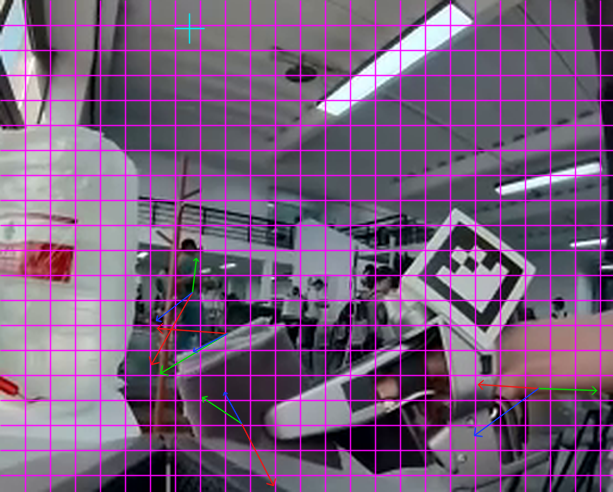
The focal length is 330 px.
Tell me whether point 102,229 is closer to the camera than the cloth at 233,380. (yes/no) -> No.
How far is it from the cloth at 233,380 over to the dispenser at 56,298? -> 35 cm.
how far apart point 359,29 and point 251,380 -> 252 cm.
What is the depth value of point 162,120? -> 303 cm.
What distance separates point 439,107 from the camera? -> 302 cm.
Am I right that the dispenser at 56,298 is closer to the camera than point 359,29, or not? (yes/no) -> Yes.
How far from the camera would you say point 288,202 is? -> 457 cm.
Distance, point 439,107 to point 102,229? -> 320 cm.
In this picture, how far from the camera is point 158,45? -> 208 cm.
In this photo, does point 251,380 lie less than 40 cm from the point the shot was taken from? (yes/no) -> Yes.
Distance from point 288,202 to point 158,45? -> 275 cm.
